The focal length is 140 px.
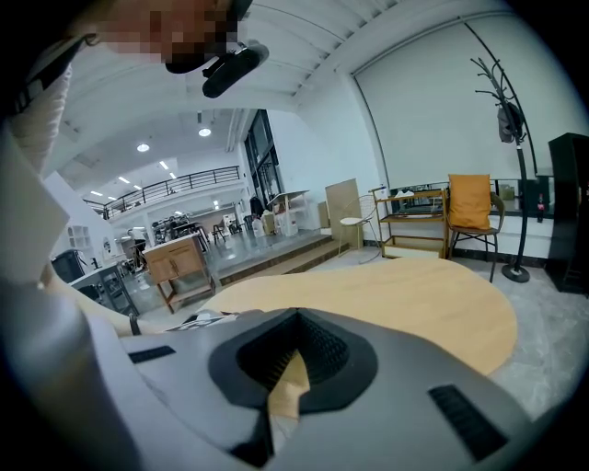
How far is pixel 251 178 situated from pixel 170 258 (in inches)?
221.35

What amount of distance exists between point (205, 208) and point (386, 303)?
23.389 ft

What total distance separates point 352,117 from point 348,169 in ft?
2.395

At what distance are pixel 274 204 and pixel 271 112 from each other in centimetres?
248.8

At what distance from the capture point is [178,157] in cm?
458.2

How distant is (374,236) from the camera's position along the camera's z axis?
180.0 centimetres

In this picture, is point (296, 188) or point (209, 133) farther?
point (209, 133)

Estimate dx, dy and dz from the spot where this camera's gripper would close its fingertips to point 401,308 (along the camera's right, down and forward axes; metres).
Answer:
(0.266, 0.118, 0.172)

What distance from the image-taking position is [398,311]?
275 mm

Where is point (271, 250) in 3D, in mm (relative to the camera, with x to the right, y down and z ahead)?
(-401, 164, 2111)

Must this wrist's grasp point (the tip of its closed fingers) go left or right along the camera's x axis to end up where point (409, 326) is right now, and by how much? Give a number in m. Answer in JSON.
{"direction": "right", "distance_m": 0.248}

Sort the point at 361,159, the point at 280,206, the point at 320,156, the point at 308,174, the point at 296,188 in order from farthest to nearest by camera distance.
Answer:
the point at 280,206, the point at 296,188, the point at 308,174, the point at 320,156, the point at 361,159

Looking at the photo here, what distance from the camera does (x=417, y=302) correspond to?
0.274 meters

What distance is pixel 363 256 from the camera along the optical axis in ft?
5.433

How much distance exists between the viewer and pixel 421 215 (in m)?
1.187

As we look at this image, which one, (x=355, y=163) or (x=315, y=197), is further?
(x=315, y=197)

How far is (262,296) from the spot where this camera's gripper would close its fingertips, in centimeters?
43.4

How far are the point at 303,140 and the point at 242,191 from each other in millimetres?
4788

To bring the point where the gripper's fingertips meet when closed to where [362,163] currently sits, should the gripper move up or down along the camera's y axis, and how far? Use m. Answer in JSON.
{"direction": "up", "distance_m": 1.062}

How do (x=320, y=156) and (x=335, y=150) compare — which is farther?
(x=320, y=156)

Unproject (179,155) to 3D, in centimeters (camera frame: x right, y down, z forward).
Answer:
(-536.6, -383.7, 459.7)

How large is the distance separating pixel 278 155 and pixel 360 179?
241.8cm

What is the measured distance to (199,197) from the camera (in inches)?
212.36

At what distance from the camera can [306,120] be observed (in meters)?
2.040

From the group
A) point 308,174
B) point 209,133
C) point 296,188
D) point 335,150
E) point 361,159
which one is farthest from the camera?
point 209,133

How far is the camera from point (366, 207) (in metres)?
1.759

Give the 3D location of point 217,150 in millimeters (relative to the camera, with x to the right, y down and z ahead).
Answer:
(-3778, -4230, 5330)
